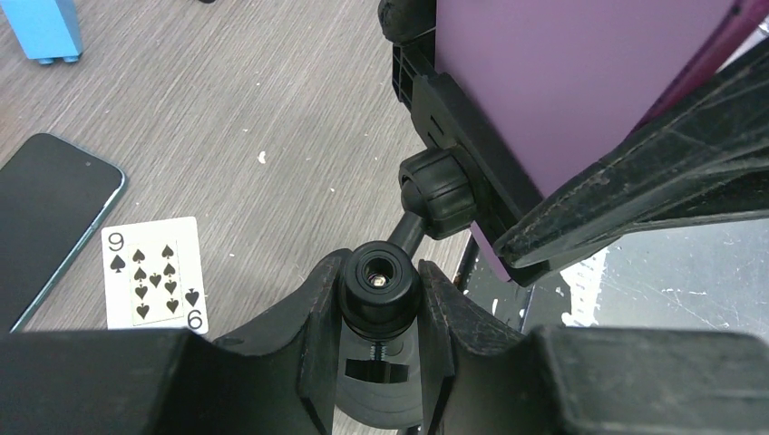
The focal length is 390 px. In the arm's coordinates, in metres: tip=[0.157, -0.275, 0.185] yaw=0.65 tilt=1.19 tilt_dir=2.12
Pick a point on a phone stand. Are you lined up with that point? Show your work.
Phone stand: pixel (435, 186)
Spot straight below the gripper: (376, 266)
Offset right in the image ~ 0.007 m
Offset up in the image ~ 0.016 m
Image right, in the arm's axes = (cos(yaw), sin(yaw)) = (cos(0.65), sin(0.65)) = (0.796, 0.605)
Image up, in the arm's axes = (-sin(yaw), cos(yaw)) = (-0.605, 0.796)
Move = offset right * image right + offset up * image up = 0.007 * (0.796, 0.605) + 0.016 * (-0.605, 0.796) = (-0.004, 0.017) m
New position = tip + move = (0.157, -0.275) + (-0.004, 0.017) = (0.153, -0.258) m
Length of the move = sqrt((-0.004)**2 + 0.017**2) = 0.017 m
Lined up (within 0.02 m)? 0.017 < 0.02, so yes
